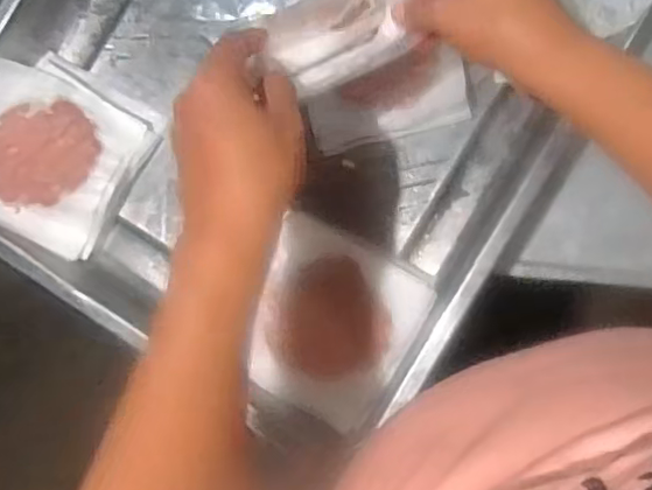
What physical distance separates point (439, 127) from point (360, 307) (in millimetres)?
141

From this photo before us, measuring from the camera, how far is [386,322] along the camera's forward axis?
480 mm

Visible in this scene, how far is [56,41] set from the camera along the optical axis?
1.788 ft

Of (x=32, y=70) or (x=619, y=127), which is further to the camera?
(x=32, y=70)

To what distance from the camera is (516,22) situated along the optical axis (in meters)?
0.330

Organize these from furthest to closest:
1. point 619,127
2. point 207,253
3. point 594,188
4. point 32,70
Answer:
point 32,70
point 594,188
point 207,253
point 619,127

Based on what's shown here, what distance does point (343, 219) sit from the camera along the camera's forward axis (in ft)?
1.617

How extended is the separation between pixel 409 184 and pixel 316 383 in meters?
0.152

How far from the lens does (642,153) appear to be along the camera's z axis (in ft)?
0.977

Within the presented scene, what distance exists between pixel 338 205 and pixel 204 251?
7.00 inches

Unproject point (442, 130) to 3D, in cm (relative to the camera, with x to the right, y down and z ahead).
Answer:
(8.5, -8.4, 48.8)

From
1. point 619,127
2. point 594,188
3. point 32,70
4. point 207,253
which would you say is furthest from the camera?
point 32,70

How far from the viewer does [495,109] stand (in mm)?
481

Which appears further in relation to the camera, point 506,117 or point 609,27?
point 506,117

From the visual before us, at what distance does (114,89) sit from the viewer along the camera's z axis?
1.763 ft

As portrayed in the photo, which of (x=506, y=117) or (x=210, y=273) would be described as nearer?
(x=210, y=273)

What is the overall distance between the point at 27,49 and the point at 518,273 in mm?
408

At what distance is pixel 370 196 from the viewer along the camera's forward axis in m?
0.493

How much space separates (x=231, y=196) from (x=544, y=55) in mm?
169

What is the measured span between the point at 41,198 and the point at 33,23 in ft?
0.454

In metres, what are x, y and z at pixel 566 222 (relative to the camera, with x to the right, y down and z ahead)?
(0.171, -0.016, 0.472)

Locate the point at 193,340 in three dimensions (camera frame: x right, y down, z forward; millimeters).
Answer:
(-58, 41, 316)

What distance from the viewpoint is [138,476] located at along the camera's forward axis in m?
0.302
